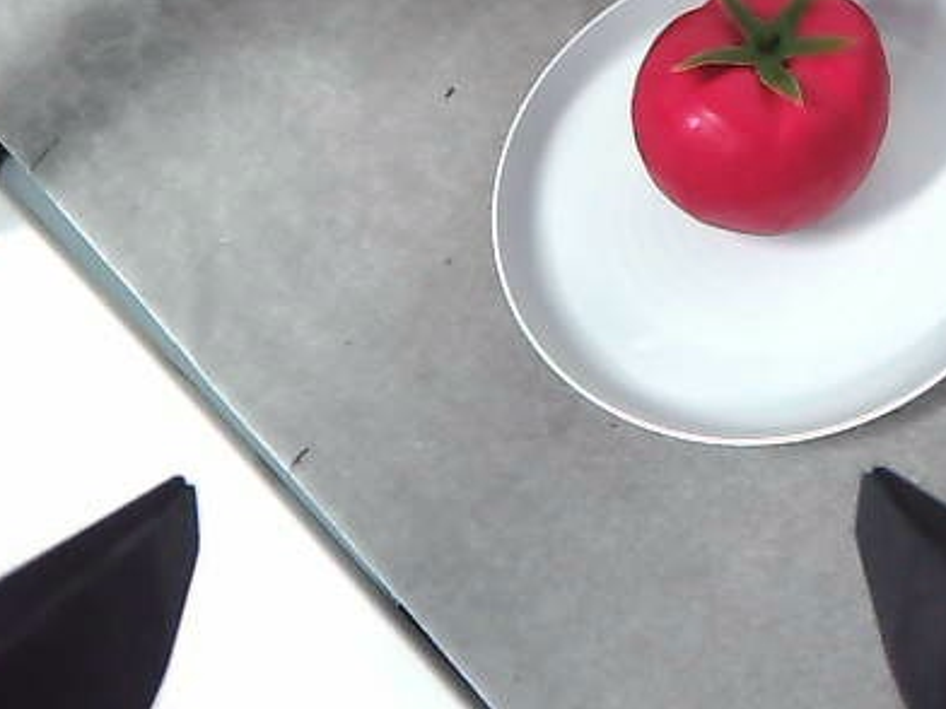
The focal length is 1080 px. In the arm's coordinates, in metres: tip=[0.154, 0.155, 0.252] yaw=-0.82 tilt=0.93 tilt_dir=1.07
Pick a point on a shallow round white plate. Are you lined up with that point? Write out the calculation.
Shallow round white plate: at (710, 334)
Where the gripper would land if lowered straight down: (836, 707)
Offset right in the picture ≈ -0.025 m
Offset up in the picture ≈ 0.115 m
Picture right, in the arm's axes = (cos(yaw), sin(yaw)) = (cos(-0.82), sin(-0.82)) = (0.682, -0.731)
Picture up, in the arm's axes = (-sin(yaw), cos(yaw)) = (0.731, 0.682)
Move = offset right * picture right + offset up * picture up = -0.025 * (0.682, -0.731) + 0.115 * (0.731, 0.682) = (0.067, 0.097) m
Target = tip + move = (0.154, 0.155) + (0.067, 0.097) = (0.221, 0.252) m
Distance to move = sqrt(0.067^2 + 0.097^2) = 0.118 m
Lined up (within 0.02 m)? 0.118 >= 0.02, so no
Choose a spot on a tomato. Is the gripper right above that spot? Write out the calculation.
Tomato: at (763, 85)
Where the gripper would land if lowered straight down: (836, 707)
Offset right in the picture ≈ 0.011 m, after correcting for the viewing angle (in raw pixels, the point is left of the landing spot)
Offset up in the picture ≈ 0.161 m
Picture right, in the arm's axes = (cos(yaw), sin(yaw)) = (cos(-0.82), sin(-0.82)) = (0.682, -0.731)
Picture up, in the arm's axes = (-sin(yaw), cos(yaw)) = (0.731, 0.682)
Move = offset right * picture right + offset up * picture up = 0.011 * (0.682, -0.731) + 0.161 * (0.731, 0.682) = (0.125, 0.102) m
Target = tip + move = (0.154, 0.155) + (0.125, 0.102) = (0.279, 0.257) m
Distance to move = sqrt(0.125^2 + 0.102^2) = 0.161 m
Lined up (within 0.02 m)? 0.161 >= 0.02, so no
